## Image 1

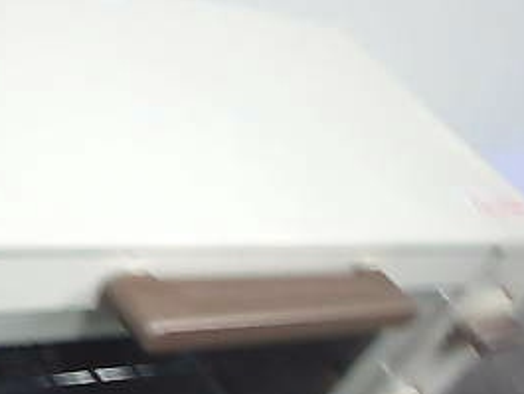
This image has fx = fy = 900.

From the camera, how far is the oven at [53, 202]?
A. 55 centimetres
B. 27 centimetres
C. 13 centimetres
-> B
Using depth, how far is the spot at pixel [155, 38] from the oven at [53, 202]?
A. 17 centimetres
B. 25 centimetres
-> A
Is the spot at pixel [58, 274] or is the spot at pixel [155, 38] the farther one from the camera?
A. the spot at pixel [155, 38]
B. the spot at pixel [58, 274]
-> A
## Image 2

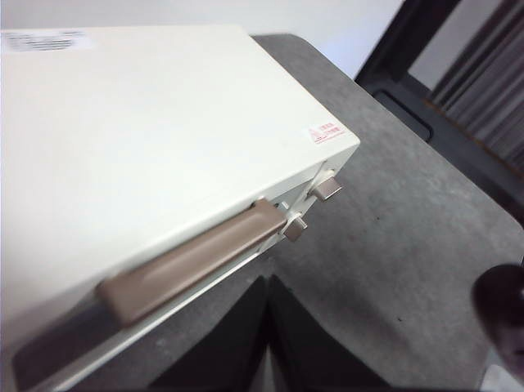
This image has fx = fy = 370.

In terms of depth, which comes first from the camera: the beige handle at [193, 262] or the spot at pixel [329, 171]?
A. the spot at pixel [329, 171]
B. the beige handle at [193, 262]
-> B
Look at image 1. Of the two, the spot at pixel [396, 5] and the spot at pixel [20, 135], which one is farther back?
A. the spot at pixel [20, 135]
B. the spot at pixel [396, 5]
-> B
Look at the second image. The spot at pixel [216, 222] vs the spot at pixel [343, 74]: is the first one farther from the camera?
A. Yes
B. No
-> B
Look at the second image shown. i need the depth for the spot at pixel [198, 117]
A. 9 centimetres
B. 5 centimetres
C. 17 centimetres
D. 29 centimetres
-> D
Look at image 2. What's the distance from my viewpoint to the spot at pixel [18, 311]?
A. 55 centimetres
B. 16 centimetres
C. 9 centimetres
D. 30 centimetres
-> B
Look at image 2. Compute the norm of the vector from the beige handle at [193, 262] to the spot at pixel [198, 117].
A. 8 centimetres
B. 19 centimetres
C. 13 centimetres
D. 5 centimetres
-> C
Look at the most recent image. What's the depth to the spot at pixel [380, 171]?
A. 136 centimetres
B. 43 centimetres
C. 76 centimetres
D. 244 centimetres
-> C
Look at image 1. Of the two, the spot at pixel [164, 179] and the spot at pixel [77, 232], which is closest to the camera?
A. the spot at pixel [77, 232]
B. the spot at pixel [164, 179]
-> A
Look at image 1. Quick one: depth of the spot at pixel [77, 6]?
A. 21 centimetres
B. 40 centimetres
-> B
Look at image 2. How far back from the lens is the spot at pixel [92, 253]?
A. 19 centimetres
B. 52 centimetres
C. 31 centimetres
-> A
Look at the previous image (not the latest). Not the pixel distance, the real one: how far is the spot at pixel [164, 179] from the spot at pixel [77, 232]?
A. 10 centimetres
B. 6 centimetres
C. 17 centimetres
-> B
